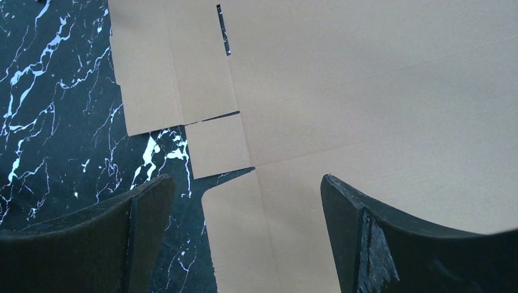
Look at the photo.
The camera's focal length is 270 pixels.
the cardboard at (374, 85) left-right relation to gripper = Right.
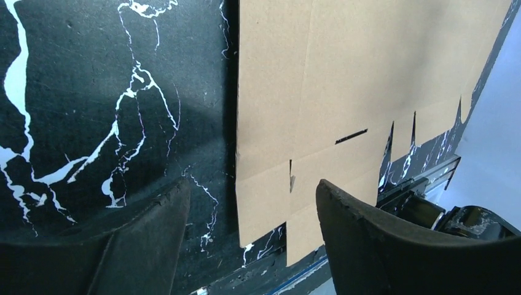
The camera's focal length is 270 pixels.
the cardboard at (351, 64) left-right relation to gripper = Right.
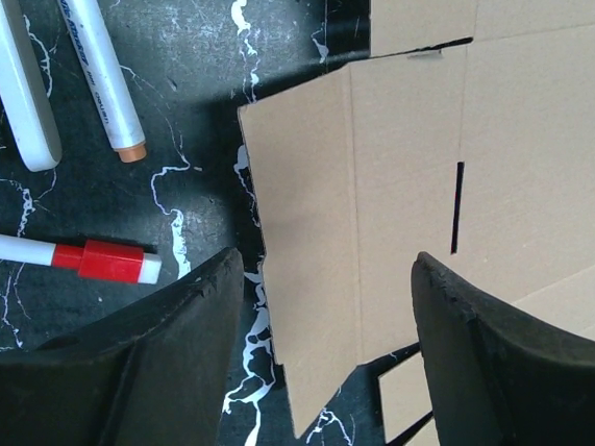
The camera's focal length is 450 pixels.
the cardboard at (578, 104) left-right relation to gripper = Right.
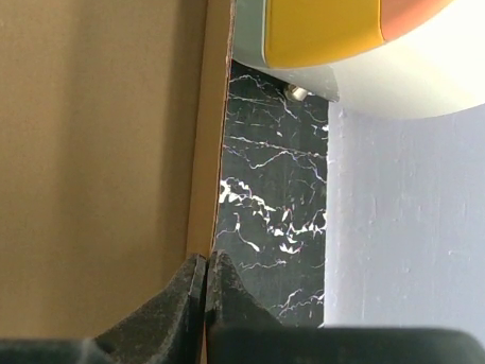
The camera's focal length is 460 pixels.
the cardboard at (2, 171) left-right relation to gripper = Left.
